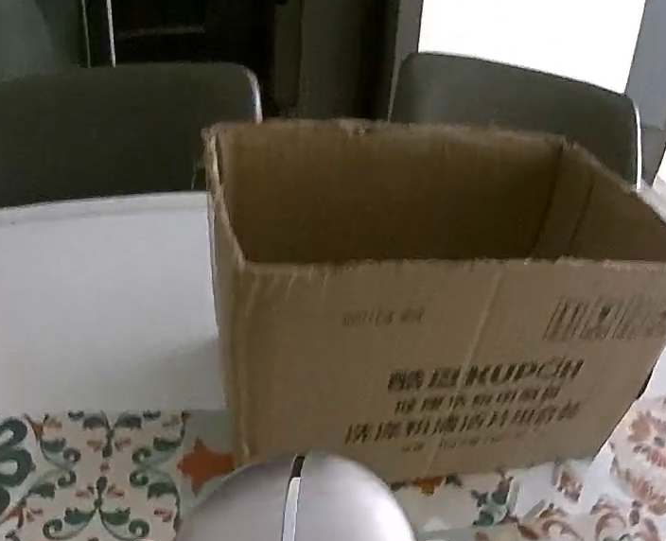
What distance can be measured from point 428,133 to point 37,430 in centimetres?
29.8

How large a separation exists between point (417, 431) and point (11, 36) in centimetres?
147.0

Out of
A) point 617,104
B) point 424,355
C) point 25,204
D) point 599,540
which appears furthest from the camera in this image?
point 617,104

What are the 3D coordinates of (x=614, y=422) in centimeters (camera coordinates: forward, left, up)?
(31.1, -17.0, -8.2)

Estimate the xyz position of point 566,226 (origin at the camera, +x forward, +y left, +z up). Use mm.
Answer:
(372, -156, 35)

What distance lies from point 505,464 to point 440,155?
0.618 feet

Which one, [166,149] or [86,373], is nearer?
[86,373]

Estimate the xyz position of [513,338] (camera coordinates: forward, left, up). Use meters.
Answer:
(0.246, -0.079, -0.027)

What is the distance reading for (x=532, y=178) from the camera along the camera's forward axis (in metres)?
0.37

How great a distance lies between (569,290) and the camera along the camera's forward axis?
0.771ft

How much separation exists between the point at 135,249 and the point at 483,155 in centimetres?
30.1

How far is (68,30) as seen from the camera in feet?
4.18

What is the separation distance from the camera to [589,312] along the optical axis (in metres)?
0.24

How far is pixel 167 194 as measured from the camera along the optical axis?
581 mm

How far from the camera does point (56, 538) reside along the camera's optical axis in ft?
0.84

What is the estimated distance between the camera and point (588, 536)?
0.28 metres

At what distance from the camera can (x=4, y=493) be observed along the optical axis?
0.902ft

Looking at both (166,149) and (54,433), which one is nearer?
(54,433)

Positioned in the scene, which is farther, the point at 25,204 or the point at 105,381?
the point at 25,204

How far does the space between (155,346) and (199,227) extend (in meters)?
0.17

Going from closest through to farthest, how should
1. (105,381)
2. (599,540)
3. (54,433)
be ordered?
(599,540), (54,433), (105,381)

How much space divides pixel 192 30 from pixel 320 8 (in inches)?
65.84

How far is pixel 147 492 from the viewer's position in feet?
0.94
